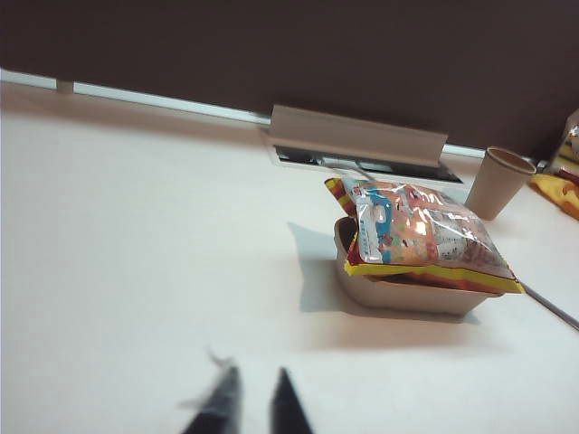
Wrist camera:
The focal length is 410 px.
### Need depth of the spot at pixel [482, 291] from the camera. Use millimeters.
approximately 417 mm

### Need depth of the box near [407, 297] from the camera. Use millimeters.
approximately 409 mm

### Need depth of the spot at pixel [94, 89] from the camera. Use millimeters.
approximately 653 mm

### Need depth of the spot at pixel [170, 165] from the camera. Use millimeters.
approximately 551 mm

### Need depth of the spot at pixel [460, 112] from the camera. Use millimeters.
approximately 834 mm

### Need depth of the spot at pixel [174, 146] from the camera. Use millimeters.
approximately 595 mm

